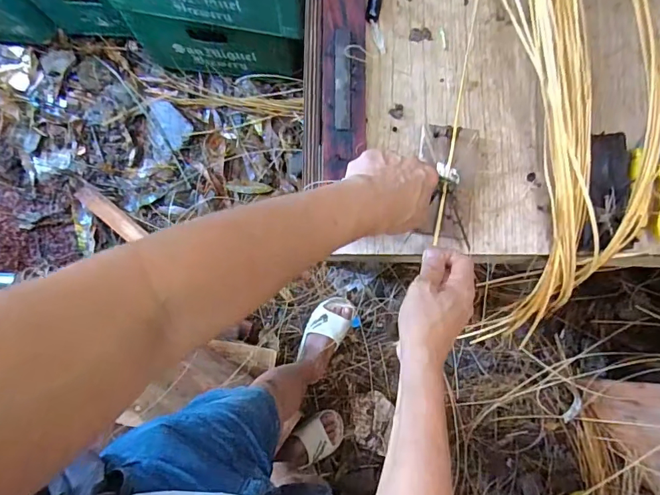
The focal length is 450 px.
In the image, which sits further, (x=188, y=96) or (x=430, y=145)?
(x=188, y=96)

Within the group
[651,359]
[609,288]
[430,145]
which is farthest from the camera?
[609,288]

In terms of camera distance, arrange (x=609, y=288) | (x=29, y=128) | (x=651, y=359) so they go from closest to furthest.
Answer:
(x=651, y=359) → (x=609, y=288) → (x=29, y=128)

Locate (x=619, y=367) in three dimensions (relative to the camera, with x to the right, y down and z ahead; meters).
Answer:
(0.684, 0.283, 1.056)

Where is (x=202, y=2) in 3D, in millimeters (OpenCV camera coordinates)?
(-280, -539, 983)

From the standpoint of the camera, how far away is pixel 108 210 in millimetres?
1261

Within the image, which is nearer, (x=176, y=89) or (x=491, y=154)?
(x=491, y=154)

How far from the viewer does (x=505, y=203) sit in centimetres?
50.8

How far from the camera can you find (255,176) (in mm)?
1279

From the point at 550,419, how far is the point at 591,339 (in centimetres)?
23.5

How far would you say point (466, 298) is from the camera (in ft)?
1.406

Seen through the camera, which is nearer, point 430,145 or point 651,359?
point 430,145

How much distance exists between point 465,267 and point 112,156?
3.889 ft

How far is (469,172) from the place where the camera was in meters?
0.495

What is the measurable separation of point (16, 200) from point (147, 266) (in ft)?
4.414

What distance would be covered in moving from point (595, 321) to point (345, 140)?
1040 millimetres

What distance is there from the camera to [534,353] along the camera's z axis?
1166mm

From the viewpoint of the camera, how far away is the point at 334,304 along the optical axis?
48.13 inches

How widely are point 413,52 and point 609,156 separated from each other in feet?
0.815

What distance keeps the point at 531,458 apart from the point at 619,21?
105.3 centimetres

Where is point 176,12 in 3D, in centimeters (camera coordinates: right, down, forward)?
(-34.8, -53.4, 101.5)

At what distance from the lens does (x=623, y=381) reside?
102.5 cm

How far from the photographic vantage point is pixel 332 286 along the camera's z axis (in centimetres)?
123.6
